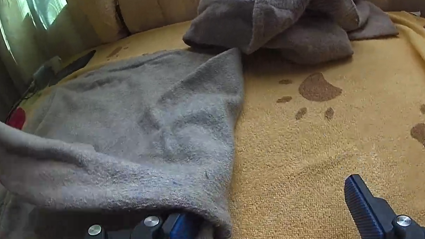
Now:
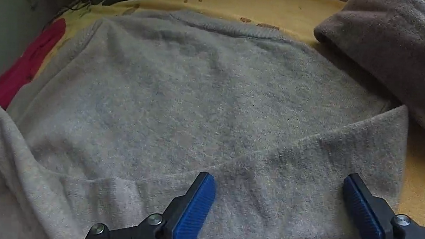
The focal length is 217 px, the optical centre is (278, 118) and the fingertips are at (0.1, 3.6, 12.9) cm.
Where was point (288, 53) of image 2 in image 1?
[169, 59]
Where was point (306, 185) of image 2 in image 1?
[179, 105]
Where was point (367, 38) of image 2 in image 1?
[205, 26]
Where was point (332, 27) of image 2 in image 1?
[190, 32]
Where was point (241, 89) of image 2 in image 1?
[145, 86]
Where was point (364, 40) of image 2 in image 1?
[204, 29]
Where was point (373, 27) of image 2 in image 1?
[205, 18]
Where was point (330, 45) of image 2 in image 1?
[193, 43]
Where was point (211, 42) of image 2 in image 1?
[127, 74]
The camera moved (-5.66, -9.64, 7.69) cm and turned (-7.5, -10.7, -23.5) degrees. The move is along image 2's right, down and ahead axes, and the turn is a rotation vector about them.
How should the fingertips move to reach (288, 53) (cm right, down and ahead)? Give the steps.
Match in image 1: (169, 59)
Lens distortion: too large to triangulate
Depth ≈ 18.1 cm
Right of the camera ≈ 0.8 cm
Down from the camera ≈ -5.6 cm
From the fingertips = (right, down, depth) - fingertips = (0.8, -5.6, 18.1) - (0.1, 3.6, 12.9) = (0.7, -9.2, 5.2) cm
Is that point where the fingertips would close? no
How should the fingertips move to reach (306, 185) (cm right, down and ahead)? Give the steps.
Match in image 1: (179, 105)
Lens distortion: small
Without the rotation = (179, 105) rotated by (7.5, 10.7, 23.5) degrees = (240, 49)
Parallax in y = 49 - 185 = -136 px
Pixels from centre = 49 - 118 = -69 px
Depth = (focal length * move down - pixels from centre * move ahead) / parallax = (217 * (-9.64) - (-69) * 7.69) / (-136) = (-2091.88 - (-530.61)) / (-136) = -1561.27 / (-136) = 11.5 cm
Right of the camera ≈ 1.5 cm
Down from the camera ≈ 3.7 cm
From the fingertips = (right, down, depth) - fingertips = (1.5, 3.7, 11.5) - (0.1, 3.6, 12.9) = (1.4, 0.1, -1.4) cm
Is that point where the fingertips would close? yes
